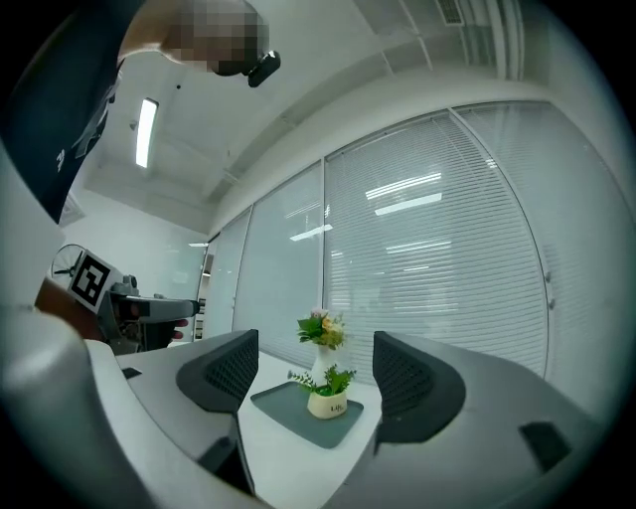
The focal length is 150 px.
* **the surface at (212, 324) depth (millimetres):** 1552
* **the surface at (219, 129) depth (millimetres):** 1587
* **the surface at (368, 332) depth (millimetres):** 633
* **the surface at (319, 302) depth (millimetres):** 809
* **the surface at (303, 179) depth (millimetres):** 1281
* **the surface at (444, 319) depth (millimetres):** 465
